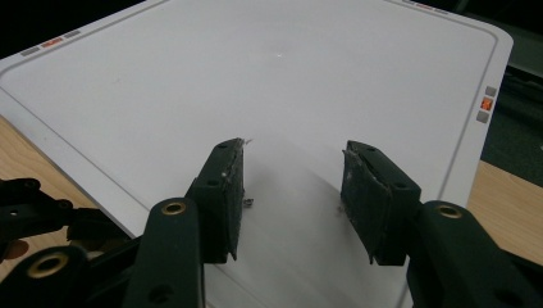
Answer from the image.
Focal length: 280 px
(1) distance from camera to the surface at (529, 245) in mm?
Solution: About 278 millimetres.
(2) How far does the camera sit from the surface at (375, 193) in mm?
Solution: About 75 millimetres.
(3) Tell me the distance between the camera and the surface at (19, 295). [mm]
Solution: About 48 millimetres.
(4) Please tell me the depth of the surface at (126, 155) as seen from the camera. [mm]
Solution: About 124 millimetres.
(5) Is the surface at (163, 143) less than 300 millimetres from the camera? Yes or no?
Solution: Yes.
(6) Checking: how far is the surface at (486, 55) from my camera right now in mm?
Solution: About 185 millimetres.
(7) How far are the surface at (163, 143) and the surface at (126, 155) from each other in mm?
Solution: About 17 millimetres.
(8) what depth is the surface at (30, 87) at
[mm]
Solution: About 151 millimetres.
